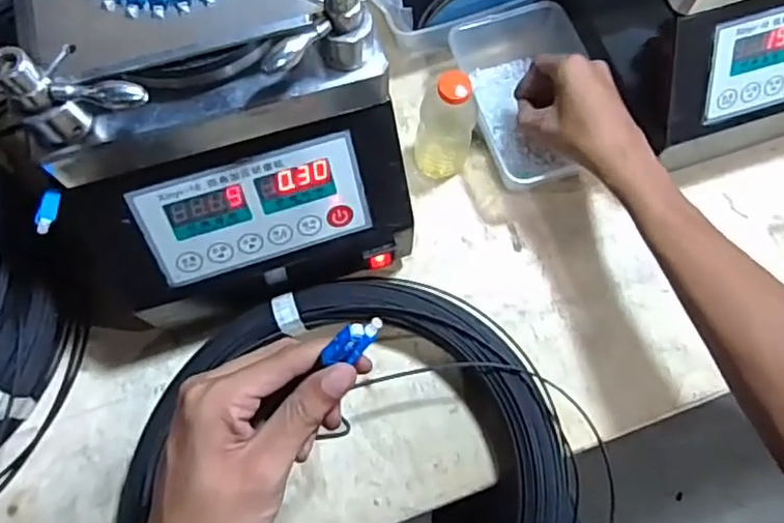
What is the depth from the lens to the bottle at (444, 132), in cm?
56.8
